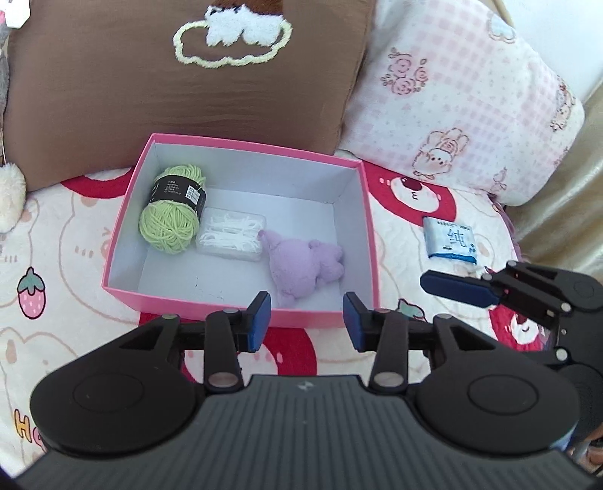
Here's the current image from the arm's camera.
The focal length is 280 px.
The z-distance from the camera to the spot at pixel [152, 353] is 6.6 centimeters.
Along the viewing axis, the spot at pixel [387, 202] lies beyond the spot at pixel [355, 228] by 12.5 centimeters.
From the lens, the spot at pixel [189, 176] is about 33.7 centimeters away.
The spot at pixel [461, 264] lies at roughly 47.5 centimeters from the camera.
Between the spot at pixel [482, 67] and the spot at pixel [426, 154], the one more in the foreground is the spot at pixel [482, 67].
